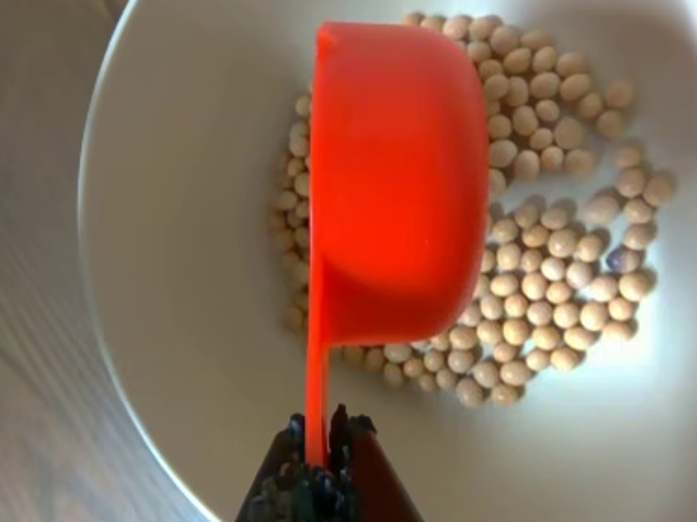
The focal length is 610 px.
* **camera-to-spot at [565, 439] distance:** 16 centimeters.
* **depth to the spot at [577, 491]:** 14 centimeters.
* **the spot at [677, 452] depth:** 13 centimeters.
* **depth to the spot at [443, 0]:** 17 centimeters.
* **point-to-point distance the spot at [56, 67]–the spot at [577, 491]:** 30 centimeters.
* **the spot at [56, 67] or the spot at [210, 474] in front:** The spot at [210, 474].
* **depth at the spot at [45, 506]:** 32 centimeters.
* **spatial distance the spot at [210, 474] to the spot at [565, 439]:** 9 centimeters.
